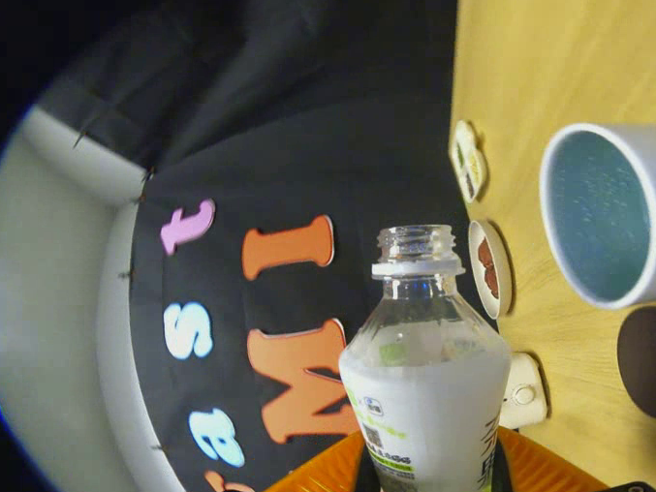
Input: Where along the depth axis is the point at x=230, y=241, counting from the camera (millimetres)? Return JSON.
Output: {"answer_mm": 922}
Input: At what distance from the camera does the point at x=510, y=454 appear (millimetres)? Return JSON.
Output: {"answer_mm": 78}
Input: depth from camera for the point at x=359, y=477
Measure in millimetres. Return JSON.
Output: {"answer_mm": 84}
